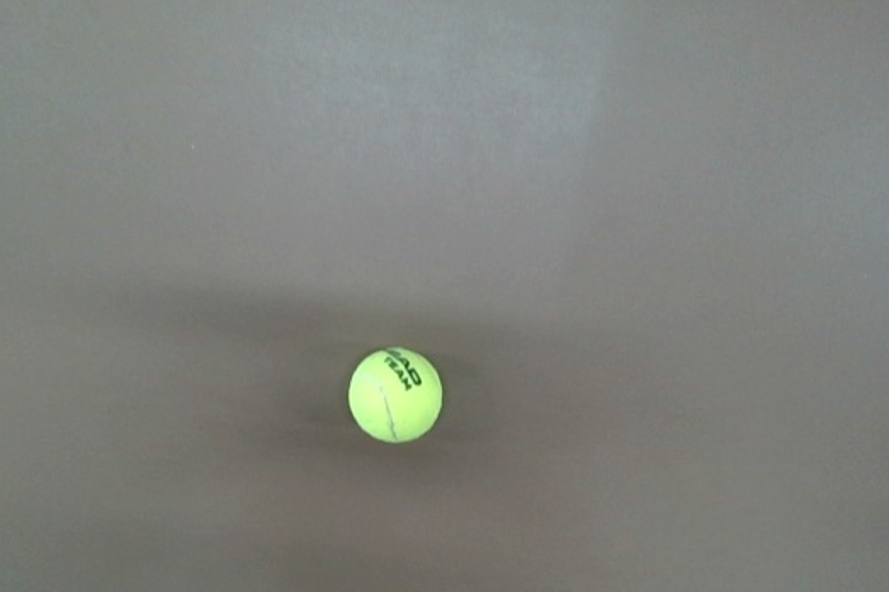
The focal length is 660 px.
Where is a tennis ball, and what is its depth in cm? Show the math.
Location: (395, 392)
Edge pixels: (395, 347), (395, 441)
Size in pixels = 441 − 347 = 94 px
Physical size ≈ 6.4 cm
Distance from the camera = focal length × physical size ÷ size in pixels = 660 × 6.4 ÷ 94 = 44.9 cm
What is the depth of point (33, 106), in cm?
44.4
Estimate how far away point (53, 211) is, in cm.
46.2
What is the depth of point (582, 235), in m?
0.465
